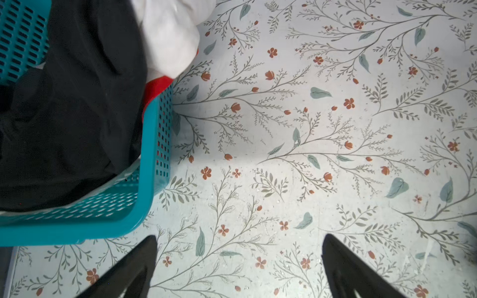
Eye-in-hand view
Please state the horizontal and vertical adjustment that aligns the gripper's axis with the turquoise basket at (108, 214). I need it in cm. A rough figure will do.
To center the turquoise basket at (108, 214) on the tool axis, the gripper moves 12 cm left and 4 cm down.
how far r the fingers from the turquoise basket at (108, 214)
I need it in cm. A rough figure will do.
The Euclidean distance from the gripper fingertips to the turquoise basket at (108, 214) is 14 cm.
